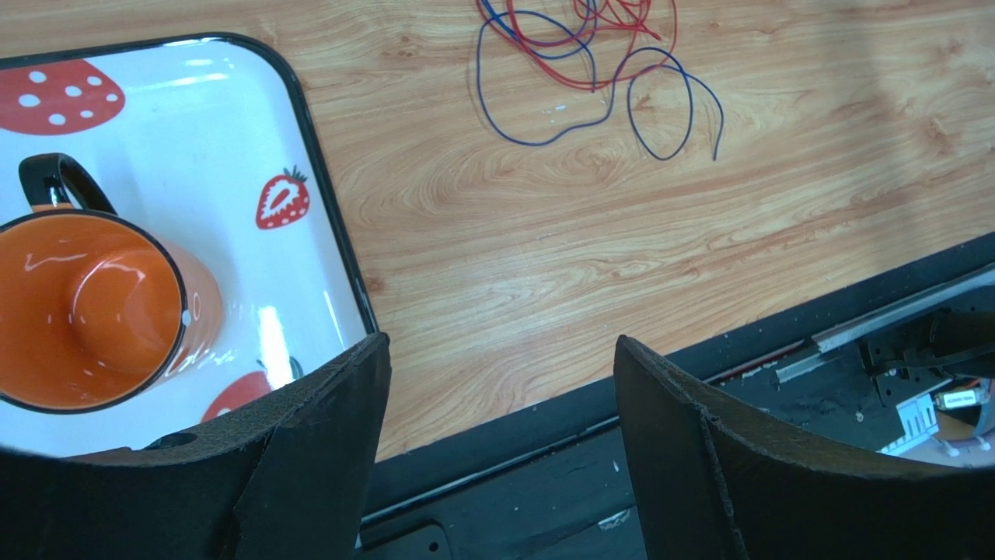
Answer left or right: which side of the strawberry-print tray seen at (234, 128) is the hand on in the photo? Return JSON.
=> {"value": "right"}
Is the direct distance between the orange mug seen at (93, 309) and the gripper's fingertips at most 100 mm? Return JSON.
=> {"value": false}
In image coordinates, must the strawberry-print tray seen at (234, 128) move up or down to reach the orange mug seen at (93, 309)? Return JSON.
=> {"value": "down"}
